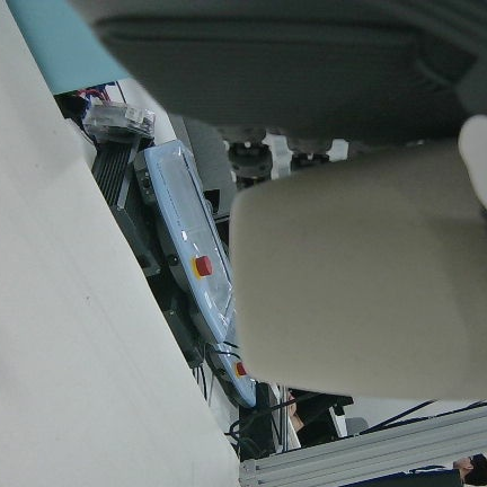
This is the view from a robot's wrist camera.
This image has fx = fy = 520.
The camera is 238 mm above the work surface.
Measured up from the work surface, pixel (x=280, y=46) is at 235 mm.
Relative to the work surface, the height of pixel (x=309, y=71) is 238 mm.
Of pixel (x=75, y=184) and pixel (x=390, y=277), pixel (x=75, y=184) is lower.
